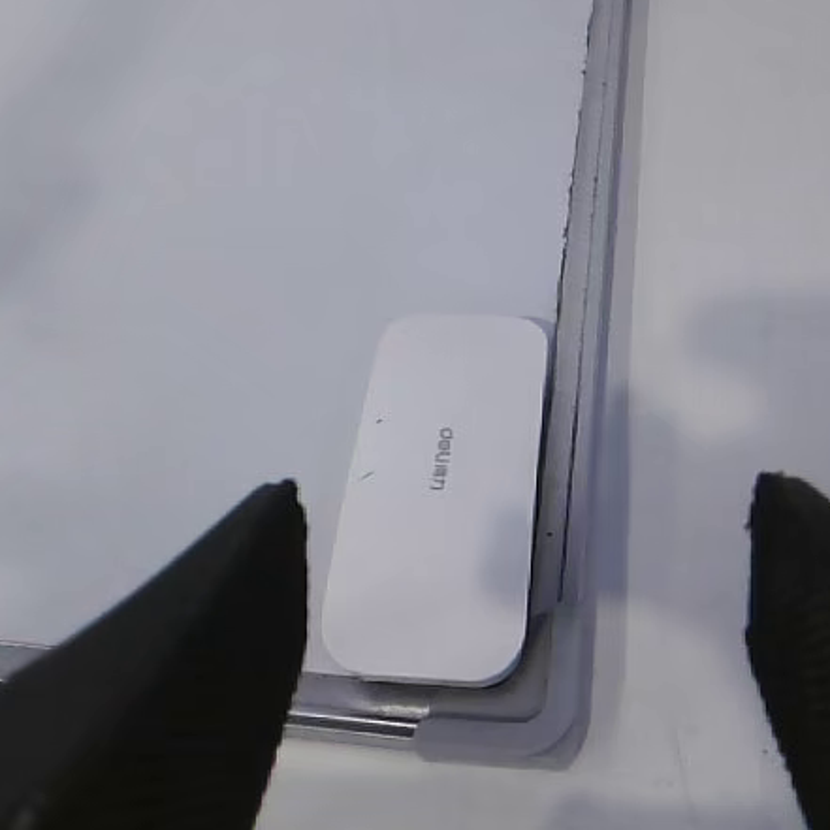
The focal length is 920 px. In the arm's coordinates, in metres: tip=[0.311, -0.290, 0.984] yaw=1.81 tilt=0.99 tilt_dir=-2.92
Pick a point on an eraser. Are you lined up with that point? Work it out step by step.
Eraser: at (437, 497)
Spot straight below the gripper: (493, 756)
Gap right in the picture ~ -0.018 m
Gap up in the picture ~ 0.072 m
Picture right, in the arm's axes = (cos(yaw), sin(yaw)) = (cos(1.81), sin(1.81)) = (-0.237, 0.972)
Picture up, in the arm's axes = (-sin(yaw), cos(yaw)) = (-0.972, -0.237)
Move = gap right * picture right + gap up * picture up = -0.018 * (-0.237, 0.972) + 0.072 * (-0.972, -0.237) = (-0.066, -0.035) m
New position = tip + move = (0.311, -0.290) + (-0.066, -0.035) = (0.245, -0.325) m
Length of the move = sqrt((-0.066)**2 + (-0.035)**2) = 0.075 m
Lined up (within 0.02 m)? 0.075 >= 0.02, so no
